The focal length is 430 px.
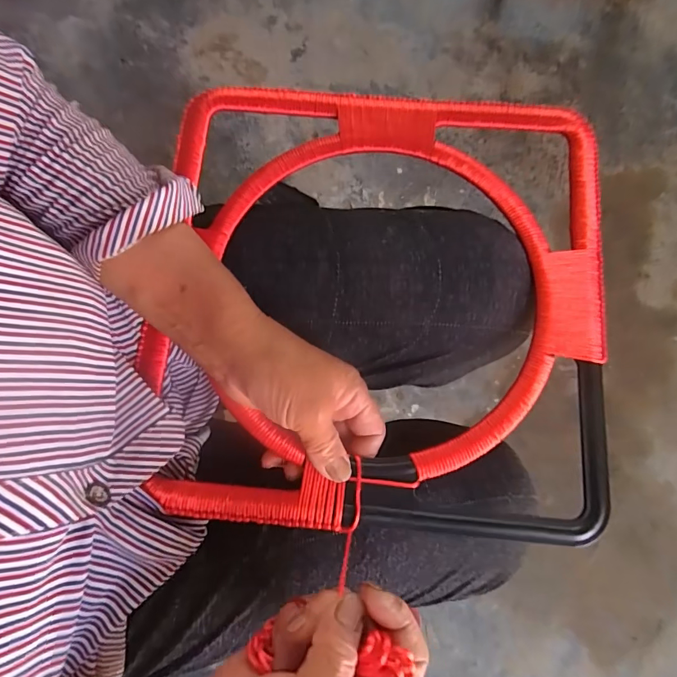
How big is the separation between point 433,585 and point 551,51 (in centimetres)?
97.5

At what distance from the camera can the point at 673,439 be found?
69.5 cm

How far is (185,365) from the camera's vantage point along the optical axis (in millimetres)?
341

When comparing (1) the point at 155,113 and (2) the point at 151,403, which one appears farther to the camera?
(1) the point at 155,113

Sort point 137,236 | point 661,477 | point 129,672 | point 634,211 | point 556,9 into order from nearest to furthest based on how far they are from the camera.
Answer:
point 137,236 < point 129,672 < point 661,477 < point 634,211 < point 556,9

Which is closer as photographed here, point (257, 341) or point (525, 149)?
point (257, 341)

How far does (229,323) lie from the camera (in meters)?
0.263

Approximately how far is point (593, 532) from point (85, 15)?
3.978ft

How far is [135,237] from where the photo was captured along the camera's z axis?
0.855 ft

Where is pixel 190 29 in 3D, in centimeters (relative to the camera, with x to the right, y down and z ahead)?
(-30.4, -63.2, 87.3)

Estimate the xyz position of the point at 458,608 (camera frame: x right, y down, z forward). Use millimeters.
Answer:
(180, 406, 641)

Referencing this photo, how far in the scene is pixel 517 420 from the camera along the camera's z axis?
29.6 cm

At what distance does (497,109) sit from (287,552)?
381 millimetres

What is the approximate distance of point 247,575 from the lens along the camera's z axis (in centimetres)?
29.9

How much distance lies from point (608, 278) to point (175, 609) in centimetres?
80.3

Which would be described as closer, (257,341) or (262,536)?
(257,341)

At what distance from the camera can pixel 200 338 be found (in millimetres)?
275

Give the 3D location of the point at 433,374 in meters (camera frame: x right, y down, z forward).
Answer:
(0.080, 0.030, 0.357)

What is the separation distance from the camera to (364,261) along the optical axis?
0.313m

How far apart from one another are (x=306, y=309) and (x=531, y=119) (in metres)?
0.240

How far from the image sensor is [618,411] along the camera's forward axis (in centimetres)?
70.9

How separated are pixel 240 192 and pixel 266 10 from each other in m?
0.786

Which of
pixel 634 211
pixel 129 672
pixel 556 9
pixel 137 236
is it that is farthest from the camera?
pixel 556 9
